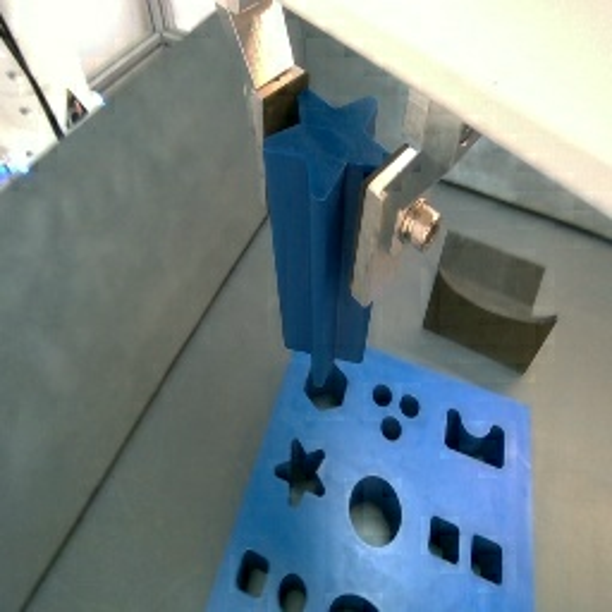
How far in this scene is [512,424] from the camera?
342mm

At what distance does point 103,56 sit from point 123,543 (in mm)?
858

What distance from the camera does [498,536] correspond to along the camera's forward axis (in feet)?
0.971

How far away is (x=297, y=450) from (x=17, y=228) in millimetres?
305

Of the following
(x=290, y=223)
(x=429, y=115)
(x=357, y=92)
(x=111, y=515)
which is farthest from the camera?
(x=357, y=92)

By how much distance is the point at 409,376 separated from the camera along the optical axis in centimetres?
36.9

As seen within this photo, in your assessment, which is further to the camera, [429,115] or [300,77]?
[300,77]

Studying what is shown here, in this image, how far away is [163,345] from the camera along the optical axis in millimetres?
431

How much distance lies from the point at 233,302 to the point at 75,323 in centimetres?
18.1

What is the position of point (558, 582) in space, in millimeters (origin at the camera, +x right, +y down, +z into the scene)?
(226, 179, 323)

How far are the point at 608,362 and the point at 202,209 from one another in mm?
506

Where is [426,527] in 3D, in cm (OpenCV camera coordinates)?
(10.4, 13.3, 30.1)

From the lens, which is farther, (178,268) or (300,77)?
(178,268)

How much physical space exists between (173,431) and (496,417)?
0.324 m

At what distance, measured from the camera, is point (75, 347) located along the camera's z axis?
369mm

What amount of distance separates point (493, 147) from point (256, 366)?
433 millimetres

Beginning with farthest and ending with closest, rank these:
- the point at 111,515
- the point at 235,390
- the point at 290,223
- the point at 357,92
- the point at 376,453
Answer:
the point at 357,92, the point at 235,390, the point at 111,515, the point at 376,453, the point at 290,223

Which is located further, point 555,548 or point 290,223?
point 555,548

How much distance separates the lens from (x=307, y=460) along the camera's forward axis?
0.343 m

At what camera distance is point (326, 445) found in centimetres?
33.6

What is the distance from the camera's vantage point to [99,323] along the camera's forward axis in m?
0.386

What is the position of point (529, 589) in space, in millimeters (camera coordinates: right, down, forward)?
(173, 158, 278)

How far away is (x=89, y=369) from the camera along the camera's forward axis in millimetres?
375
